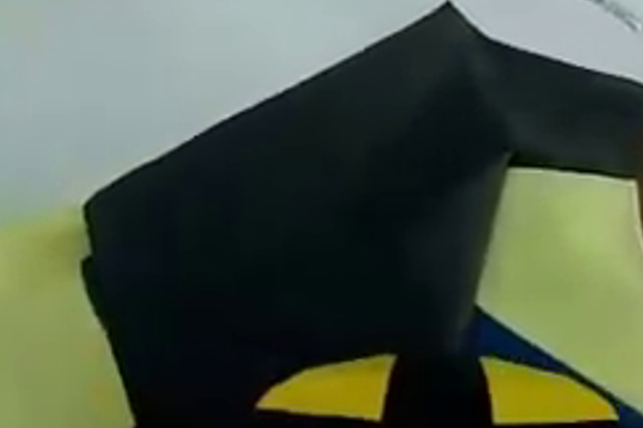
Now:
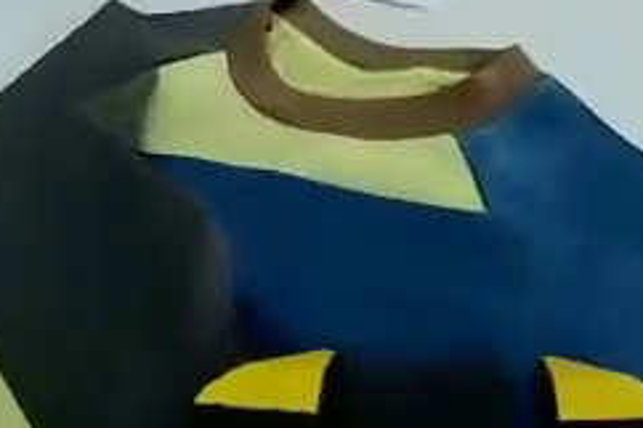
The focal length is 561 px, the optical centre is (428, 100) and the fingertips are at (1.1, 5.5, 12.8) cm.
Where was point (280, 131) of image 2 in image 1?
out of view
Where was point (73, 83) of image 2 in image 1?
[388, 141]
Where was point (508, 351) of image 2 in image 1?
out of view
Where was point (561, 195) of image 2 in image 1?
out of view
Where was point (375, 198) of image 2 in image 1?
out of view
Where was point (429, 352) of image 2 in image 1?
out of view
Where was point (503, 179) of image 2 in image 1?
out of view
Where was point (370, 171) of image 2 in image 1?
out of view
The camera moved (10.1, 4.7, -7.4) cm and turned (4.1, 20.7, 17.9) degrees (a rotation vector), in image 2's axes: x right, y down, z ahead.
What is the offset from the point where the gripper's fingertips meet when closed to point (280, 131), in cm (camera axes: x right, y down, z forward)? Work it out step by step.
Match in image 1: out of view, so can't triangulate
Estimated depth ~ 20.4 cm
Right of the camera = (x - centre x) * depth / focal length = (280 - 428) * 20.4 / 561 = -5.4 cm
Down from the camera = (y - centre y) * depth / focal length = (131 - 100) * 20.4 / 561 = 1.1 cm
From the fingertips = (right, down, depth) - fingertips = (-5.4, 1.1, 20.4) - (1.1, 5.5, 12.8) = (-6.5, -4.4, 7.6) cm
Is that point where the fingertips would close? no
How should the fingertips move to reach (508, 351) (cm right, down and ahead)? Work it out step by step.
Match in image 1: out of view, so can't triangulate
Estimated depth ~ 13.5 cm
Right of the camera ~ 2.1 cm
Down from the camera ~ 6.6 cm
From the fingertips = (right, down, depth) - fingertips = (2.1, 6.6, 13.5) - (1.1, 5.5, 12.8) = (1.0, 1.1, 0.7) cm
Is that point where the fingertips would close? maybe
